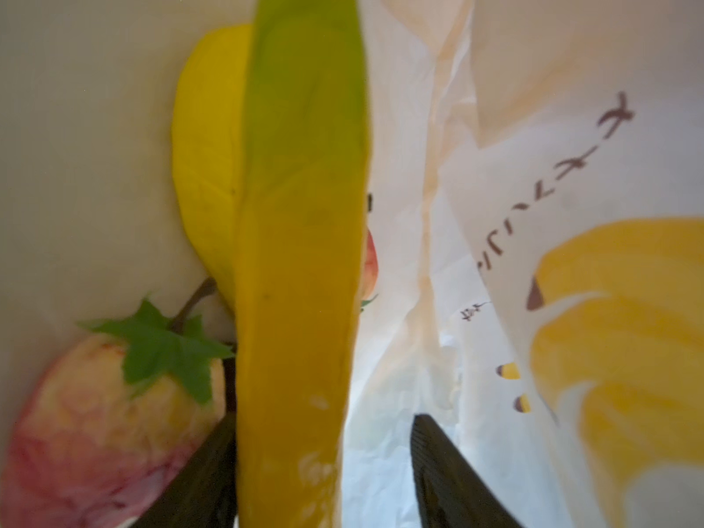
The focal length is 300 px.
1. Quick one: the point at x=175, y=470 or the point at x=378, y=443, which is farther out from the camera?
point at x=378, y=443
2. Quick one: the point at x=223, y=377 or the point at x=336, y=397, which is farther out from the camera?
point at x=223, y=377
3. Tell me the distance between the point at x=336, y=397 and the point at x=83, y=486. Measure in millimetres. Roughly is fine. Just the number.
70
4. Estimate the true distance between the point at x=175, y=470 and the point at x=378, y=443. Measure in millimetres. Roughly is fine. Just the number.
164
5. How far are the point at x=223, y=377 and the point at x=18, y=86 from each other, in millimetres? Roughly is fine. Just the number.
87
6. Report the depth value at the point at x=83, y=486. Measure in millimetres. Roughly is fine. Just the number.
70
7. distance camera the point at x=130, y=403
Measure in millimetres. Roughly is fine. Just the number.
76
